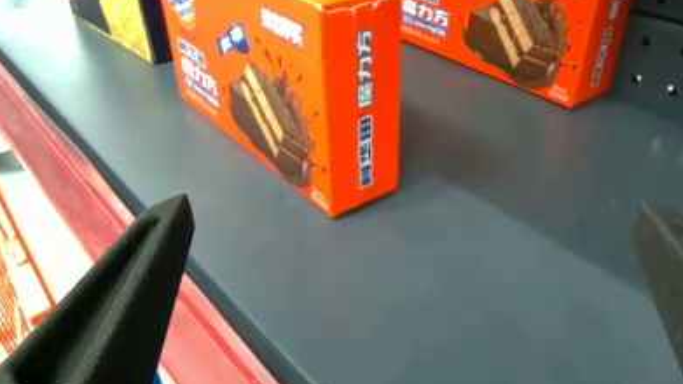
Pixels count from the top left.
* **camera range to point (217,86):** 328 millimeters.
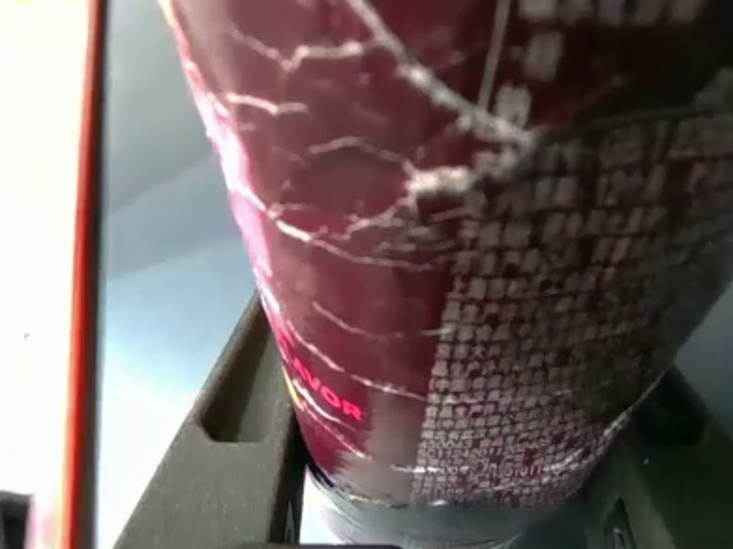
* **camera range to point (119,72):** 305 millimeters.
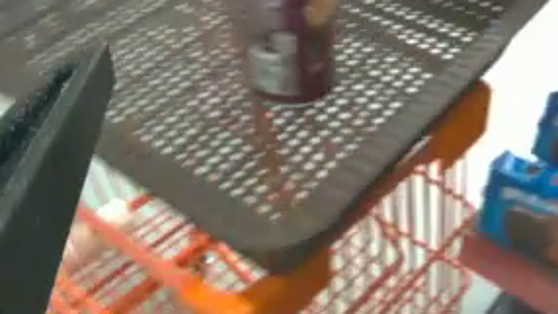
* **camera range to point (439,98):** 372 millimeters.
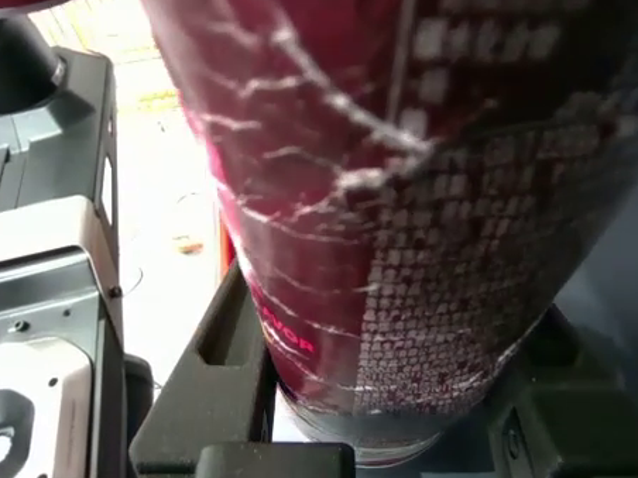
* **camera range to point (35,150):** 413 millimeters.
